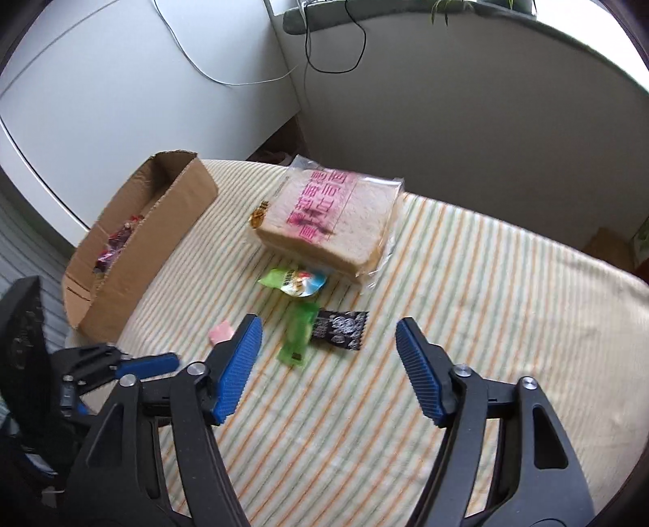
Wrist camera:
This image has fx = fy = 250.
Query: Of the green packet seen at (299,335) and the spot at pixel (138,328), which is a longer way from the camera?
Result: The spot at pixel (138,328) is deeper.
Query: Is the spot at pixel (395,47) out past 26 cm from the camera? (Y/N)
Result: Y
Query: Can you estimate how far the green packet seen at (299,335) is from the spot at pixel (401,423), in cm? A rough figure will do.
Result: It's about 9 cm.
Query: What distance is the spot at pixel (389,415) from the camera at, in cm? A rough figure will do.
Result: It's about 13 cm away.
